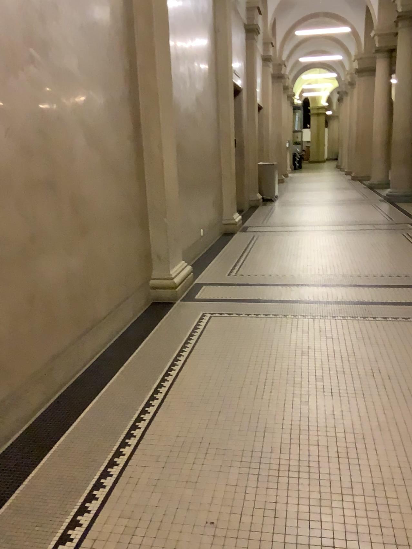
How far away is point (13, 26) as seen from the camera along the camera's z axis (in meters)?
2.63

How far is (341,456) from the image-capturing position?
7.80 feet

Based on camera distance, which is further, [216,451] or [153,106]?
[153,106]

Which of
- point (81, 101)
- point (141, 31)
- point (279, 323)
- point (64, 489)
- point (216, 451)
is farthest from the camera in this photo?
point (141, 31)

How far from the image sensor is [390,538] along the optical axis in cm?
188

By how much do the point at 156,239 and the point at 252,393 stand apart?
2261mm

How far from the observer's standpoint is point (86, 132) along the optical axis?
3.52 m

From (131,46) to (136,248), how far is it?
1766 mm

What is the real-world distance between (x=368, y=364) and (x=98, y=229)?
6.94 ft

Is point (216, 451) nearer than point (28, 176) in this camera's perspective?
Yes

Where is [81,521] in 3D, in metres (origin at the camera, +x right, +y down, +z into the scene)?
(-0.49, 0.97, 2.03)

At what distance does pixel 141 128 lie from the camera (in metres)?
4.66

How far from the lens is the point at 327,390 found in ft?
9.92

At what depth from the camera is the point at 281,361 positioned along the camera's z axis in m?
3.48

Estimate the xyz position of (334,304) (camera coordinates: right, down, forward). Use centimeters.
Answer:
(116, 27, 460)

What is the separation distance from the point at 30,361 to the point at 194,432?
97 centimetres

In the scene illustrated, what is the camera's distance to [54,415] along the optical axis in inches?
113

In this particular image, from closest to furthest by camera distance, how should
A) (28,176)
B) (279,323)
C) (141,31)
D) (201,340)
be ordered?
(28,176) → (201,340) → (279,323) → (141,31)

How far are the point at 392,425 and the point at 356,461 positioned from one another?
0.41 metres

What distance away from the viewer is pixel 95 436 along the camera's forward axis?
8.65ft

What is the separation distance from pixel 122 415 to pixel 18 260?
101cm

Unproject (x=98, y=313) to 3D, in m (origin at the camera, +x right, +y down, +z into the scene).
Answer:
(-0.79, 0.29, 3.77)

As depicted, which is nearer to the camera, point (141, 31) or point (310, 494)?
point (310, 494)
